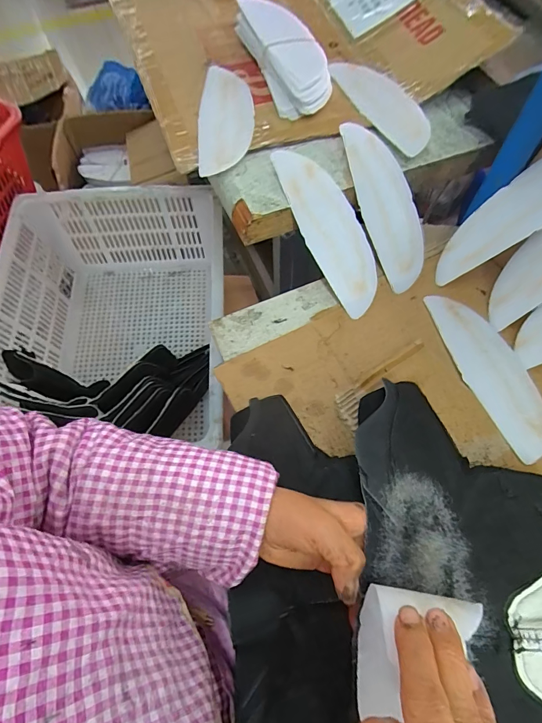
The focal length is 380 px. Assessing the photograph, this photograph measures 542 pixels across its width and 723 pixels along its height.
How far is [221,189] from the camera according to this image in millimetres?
501

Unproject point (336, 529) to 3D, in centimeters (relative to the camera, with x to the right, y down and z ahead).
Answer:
(4.4, 11.4, 23.8)

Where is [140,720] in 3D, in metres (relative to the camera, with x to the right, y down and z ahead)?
(-0.069, 0.190, 0.183)

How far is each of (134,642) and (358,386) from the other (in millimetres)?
298

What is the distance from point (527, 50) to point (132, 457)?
0.709m

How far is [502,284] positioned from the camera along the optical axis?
44.0 cm

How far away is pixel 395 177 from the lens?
49.4 centimetres

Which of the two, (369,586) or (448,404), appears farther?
(448,404)

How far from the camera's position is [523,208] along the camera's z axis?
412 mm

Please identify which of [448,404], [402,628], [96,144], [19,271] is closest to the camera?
[402,628]

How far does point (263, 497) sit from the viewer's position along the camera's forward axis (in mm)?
269

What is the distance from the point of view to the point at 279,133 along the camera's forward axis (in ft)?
1.722

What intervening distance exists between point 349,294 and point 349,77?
1.086 feet

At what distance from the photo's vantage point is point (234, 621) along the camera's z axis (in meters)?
0.308

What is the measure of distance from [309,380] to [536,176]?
0.328 meters

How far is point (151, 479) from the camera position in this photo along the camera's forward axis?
275 mm

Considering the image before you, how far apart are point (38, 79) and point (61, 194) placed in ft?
3.280

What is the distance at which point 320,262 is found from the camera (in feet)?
1.549

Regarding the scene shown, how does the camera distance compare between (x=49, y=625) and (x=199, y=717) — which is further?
(x=199, y=717)

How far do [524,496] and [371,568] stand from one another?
151mm

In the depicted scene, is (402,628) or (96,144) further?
(96,144)

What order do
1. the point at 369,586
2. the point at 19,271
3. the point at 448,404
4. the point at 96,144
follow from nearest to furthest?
the point at 369,586, the point at 448,404, the point at 19,271, the point at 96,144

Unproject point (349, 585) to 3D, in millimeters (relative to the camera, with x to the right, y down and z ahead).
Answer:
(51, 147, 227)
